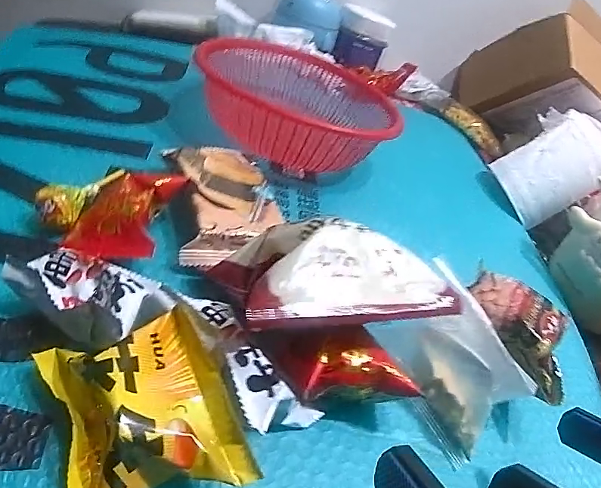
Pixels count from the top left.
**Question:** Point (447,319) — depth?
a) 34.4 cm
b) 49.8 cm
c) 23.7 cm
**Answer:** c

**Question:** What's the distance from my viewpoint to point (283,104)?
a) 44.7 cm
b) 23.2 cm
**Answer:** a

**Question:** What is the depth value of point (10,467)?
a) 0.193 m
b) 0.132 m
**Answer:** b

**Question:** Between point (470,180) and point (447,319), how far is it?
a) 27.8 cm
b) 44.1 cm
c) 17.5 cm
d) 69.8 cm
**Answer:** a

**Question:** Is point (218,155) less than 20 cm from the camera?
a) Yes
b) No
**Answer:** b

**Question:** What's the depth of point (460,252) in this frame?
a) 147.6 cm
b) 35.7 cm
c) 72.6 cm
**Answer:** b

